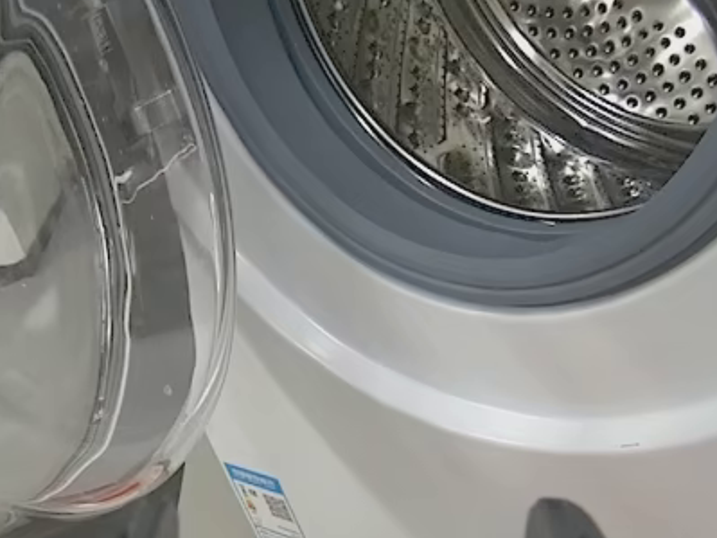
depth to the spot at pixel <292, 385> ... 61.3 cm.
depth to the spot at pixel <383, 171> ... 57.3 cm.
depth to the spot at pixel <658, 227> ... 40.8 cm.
depth to the spot at pixel <655, 22> ... 78.0 cm.
depth to the spot at pixel <363, 412> ... 57.6 cm.
depth to the spot at pixel <480, 366> ... 52.0 cm.
the spot at pixel <626, 13> z-depth ... 79.0 cm.
the spot at pixel <658, 227>–the spot at pixel <383, 171> distance ... 20.7 cm.
